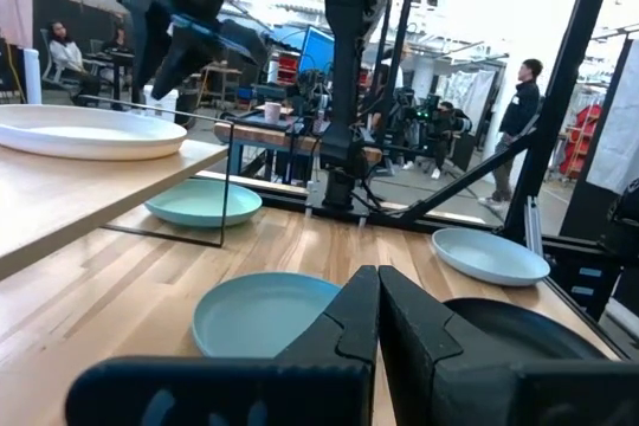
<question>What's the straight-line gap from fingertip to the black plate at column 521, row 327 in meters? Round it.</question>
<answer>0.43 m from the fingertips.</answer>
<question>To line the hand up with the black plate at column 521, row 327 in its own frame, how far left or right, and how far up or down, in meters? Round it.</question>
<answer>The alignment correction needed for the black plate at column 521, row 327 in gripper coordinates is 0.20 m right and 0.23 m down.</answer>
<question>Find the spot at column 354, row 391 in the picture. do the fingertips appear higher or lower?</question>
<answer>The fingertips are higher in the picture.</answer>
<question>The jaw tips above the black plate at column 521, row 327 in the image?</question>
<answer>Yes.</answer>
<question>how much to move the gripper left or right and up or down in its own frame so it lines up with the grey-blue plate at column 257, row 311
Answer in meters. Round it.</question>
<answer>The gripper should go 0.11 m left and 0.19 m down.</answer>
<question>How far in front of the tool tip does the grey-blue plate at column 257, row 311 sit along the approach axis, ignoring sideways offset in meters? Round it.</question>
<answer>About 0.26 m, forward only.</answer>
